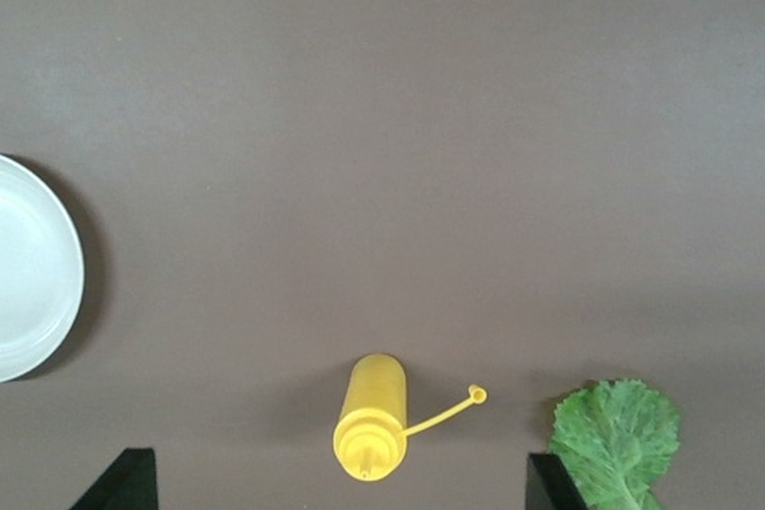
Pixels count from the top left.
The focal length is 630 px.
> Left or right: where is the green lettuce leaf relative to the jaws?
Right
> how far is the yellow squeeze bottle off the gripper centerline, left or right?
0.1 inches to the right
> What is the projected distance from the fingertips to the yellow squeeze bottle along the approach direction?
8.8 inches
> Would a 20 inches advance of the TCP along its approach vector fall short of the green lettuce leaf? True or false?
False
